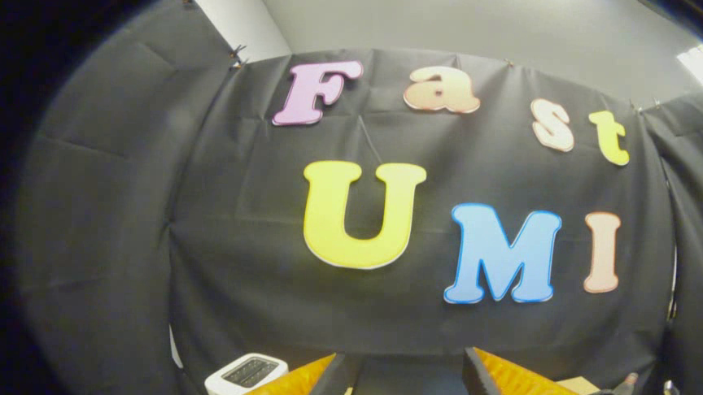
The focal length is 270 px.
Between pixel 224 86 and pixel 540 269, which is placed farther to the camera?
pixel 224 86

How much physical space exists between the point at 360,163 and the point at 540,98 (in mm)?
697

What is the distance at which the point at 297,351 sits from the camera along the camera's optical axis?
0.656 m

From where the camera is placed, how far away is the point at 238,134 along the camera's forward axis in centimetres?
87.3

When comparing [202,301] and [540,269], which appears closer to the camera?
[540,269]

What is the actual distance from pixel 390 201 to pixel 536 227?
432 mm

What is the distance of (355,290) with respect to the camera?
66.5cm

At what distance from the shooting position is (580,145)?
2.029 ft

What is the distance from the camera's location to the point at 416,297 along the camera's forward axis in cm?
62.9

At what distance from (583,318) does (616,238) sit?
33.5cm

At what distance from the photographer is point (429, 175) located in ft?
2.309

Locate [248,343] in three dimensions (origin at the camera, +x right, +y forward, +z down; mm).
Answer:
(-374, 694, 522)

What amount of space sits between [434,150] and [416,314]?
532mm

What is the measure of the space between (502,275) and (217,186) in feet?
3.161

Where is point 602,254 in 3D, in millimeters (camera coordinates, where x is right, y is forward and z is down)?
(793, 520, 167)

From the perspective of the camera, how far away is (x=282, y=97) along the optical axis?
0.875 meters

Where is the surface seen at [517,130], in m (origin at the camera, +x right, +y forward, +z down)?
(0.501, 0.675, -0.266)

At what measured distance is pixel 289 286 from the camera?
0.703 meters

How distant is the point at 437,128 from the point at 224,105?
83.3cm

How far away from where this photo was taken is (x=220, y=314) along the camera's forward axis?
0.731 m

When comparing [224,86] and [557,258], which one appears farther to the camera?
[224,86]
